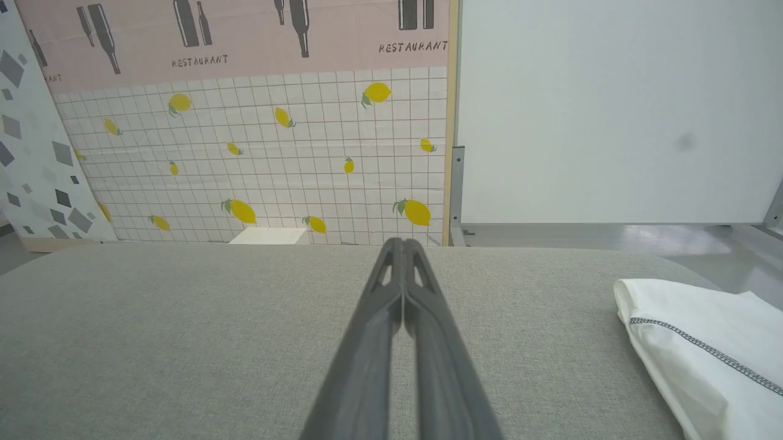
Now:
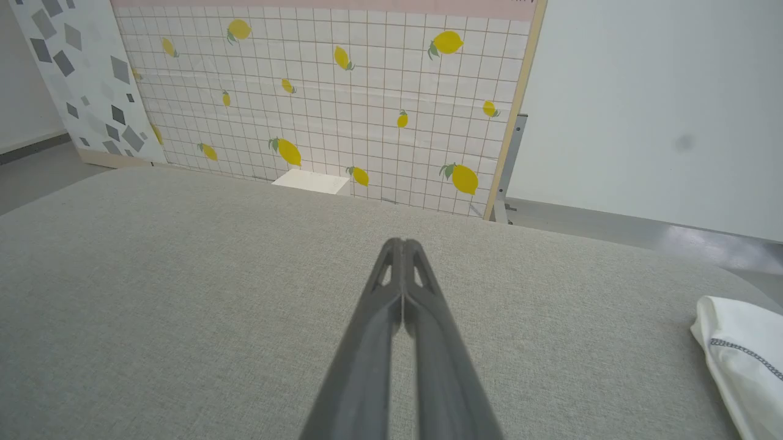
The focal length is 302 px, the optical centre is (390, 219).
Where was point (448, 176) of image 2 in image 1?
[401, 211]
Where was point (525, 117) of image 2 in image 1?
[462, 148]
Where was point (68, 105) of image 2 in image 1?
[9, 195]
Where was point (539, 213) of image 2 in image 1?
[495, 234]
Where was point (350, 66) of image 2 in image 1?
[291, 123]
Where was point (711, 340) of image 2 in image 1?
[630, 319]
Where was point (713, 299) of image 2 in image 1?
[625, 281]
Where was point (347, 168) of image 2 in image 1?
[303, 219]
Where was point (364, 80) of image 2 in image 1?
[307, 135]
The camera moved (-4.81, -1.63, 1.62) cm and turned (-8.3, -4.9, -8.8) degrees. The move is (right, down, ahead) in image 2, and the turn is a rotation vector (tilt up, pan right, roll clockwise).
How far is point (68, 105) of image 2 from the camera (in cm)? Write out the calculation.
In image 1: (9, 195)
Lens distortion: too large to triangulate
Estimated depth ≈ 119.2 cm
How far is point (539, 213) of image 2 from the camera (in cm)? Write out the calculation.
In image 1: (495, 234)
Lens distortion: small
Corrected for the turn = (495, 234) rotated by (8.3, 4.9, 8.8) degrees = (524, 209)
Shift in x = 524 − 539 = -15 px
Pixels from centre = 524 − 390 = 134 px
Depth = (focal length × move right − pixels from centre × move ahead) ÷ shift = (302 × (-4.81) − 134 × 1.62) ÷ (-15) = (-1452.62 − 217.08) ÷ (-15) = -1669.7 ÷ (-15) = 111.3 cm
